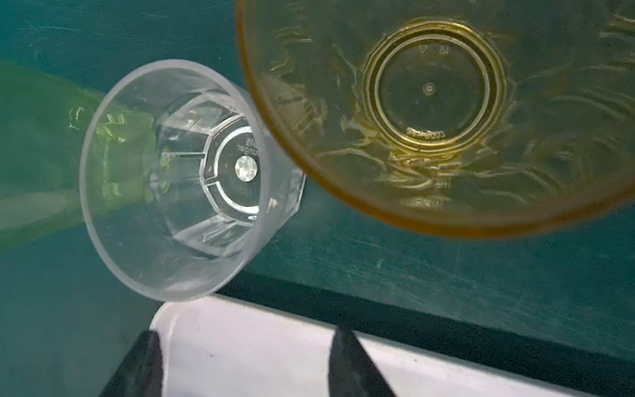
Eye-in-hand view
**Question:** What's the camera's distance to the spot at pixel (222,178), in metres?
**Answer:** Looks like 0.225 m.

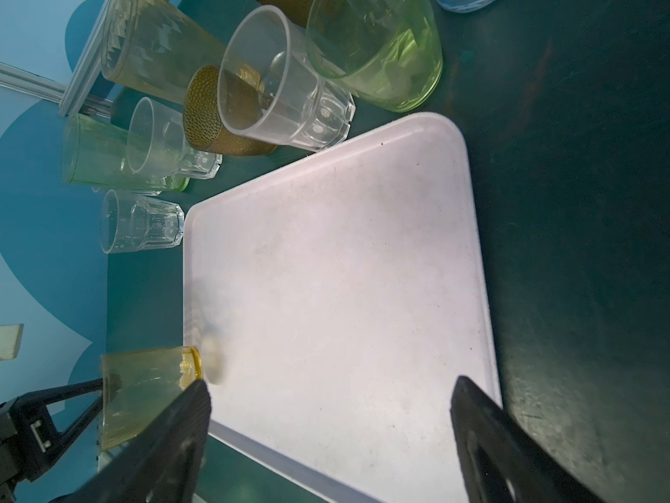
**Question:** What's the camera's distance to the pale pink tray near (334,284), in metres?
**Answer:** Looks like 0.252 m.

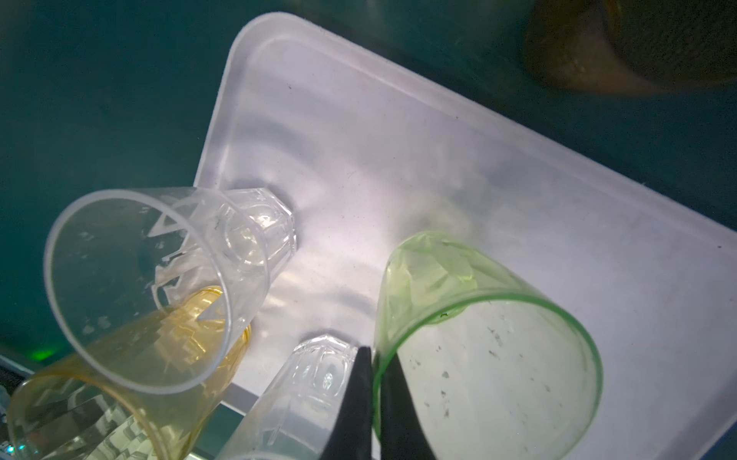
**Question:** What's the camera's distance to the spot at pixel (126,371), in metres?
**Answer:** Looks like 0.112 m.

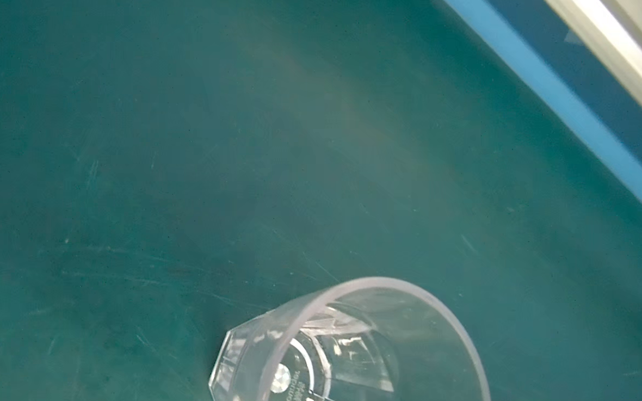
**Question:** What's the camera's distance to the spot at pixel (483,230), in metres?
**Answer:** Looks like 0.277 m.

